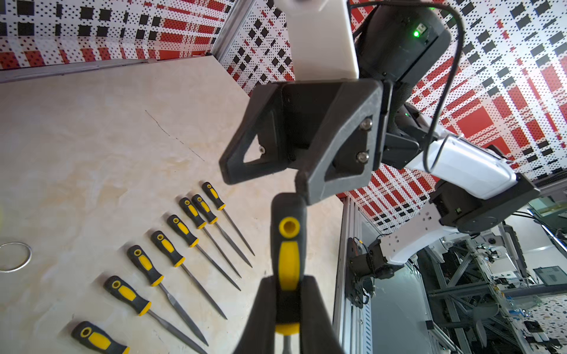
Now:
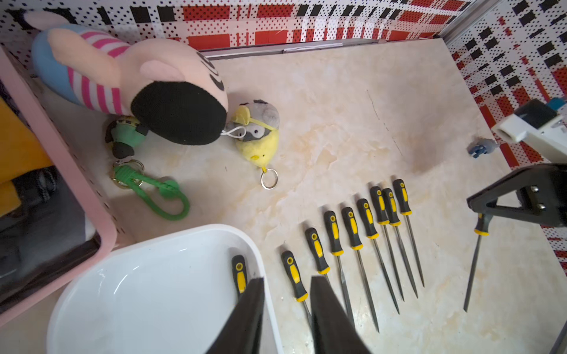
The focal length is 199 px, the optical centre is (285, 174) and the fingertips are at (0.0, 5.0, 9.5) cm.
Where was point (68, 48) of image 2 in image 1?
out of view
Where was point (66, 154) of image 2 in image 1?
out of view
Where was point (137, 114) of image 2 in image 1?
out of view
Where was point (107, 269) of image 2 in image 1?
out of view
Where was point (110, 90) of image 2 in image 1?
out of view
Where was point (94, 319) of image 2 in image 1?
out of view
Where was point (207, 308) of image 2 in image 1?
out of view
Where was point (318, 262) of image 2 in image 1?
[133, 305]
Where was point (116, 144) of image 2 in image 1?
out of view
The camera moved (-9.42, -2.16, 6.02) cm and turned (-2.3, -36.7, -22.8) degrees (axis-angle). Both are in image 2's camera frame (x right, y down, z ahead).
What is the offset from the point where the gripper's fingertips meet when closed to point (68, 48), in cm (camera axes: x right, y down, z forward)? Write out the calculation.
Same point in image 1: out of view, so can't triangulate
Estimated depth ≈ 15.6 cm
Right of the camera ≈ -17.1 cm
Down from the camera ≈ -9.3 cm
Offset = (right, down, depth) - fingertips = (-17.1, -9.3, 15.6) - (0.0, 5.0, 9.5) = (-17.1, -14.3, 6.1) cm
Between the fingers? no
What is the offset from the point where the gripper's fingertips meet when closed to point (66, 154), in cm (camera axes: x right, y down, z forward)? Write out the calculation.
Same point in image 1: out of view, so can't triangulate
Estimated depth ≈ 16.0 cm
Right of the camera = (x - centre x) * depth / focal length = (66 - 285) * 16.0 / 199 = -17.6 cm
Down from the camera = (y - centre y) * depth / focal length = (154 - 174) * 16.0 / 199 = -1.6 cm
Offset = (right, down, depth) - fingertips = (-17.6, -1.6, 16.0) - (0.0, 5.0, 9.5) = (-17.6, -6.6, 6.5) cm
Between the fingers? no
